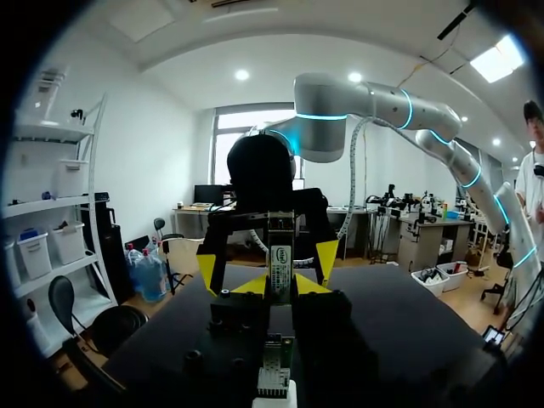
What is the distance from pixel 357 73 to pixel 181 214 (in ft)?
10.874

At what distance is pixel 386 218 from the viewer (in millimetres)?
2067

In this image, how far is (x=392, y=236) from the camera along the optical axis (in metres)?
1.915

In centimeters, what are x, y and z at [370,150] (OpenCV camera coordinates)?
(154.3, -99.5, 268.9)

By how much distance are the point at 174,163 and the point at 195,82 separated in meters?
1.318

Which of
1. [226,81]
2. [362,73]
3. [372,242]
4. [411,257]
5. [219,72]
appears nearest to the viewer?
[411,257]

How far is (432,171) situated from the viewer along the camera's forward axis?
93.95 inches

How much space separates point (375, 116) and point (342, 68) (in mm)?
2137

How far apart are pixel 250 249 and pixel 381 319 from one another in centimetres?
283.1

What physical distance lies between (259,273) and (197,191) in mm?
2943

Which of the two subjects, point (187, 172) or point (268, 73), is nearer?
point (268, 73)

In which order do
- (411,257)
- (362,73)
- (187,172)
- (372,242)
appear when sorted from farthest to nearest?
(187,172), (372,242), (362,73), (411,257)

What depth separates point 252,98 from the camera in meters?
2.574

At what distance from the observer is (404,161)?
2.524 metres

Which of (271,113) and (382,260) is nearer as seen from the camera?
(382,260)

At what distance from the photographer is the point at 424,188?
2.446 m

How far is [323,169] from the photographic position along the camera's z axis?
2.850 meters

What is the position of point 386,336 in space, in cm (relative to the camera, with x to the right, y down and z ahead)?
(20.1, 24.4, 22.9)

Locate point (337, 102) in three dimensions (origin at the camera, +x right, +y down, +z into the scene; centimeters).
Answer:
(9.3, -17.4, 24.7)

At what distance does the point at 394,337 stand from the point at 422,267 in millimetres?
1780

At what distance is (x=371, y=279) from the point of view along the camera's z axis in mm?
465

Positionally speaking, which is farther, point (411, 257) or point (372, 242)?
point (372, 242)

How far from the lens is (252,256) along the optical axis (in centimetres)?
276.4
